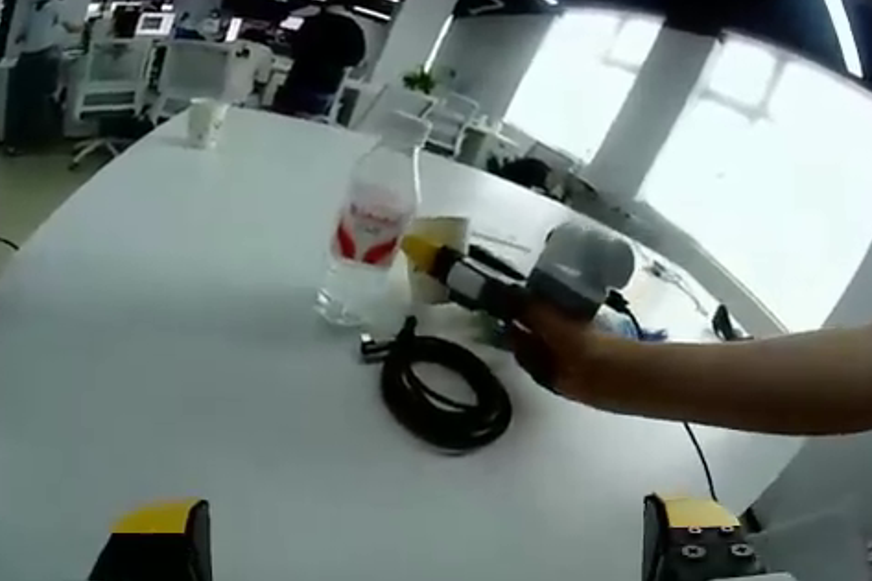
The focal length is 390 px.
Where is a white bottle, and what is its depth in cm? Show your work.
Position in the image: (380, 205)
Edge pixels: (341, 209), (405, 229)
Span in the image = √((405 - 341)² + (229 - 209)²) = 67 px
Physical span ≈ 4.9 cm
Distance = focal length × physical span / span in the image = 390 × 4.9 / 67 = 28.5 cm
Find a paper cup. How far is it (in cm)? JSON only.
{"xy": [441, 229], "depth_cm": 32.0}
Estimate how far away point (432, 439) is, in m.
0.268
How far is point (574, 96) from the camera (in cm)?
316.4
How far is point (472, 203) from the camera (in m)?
0.805
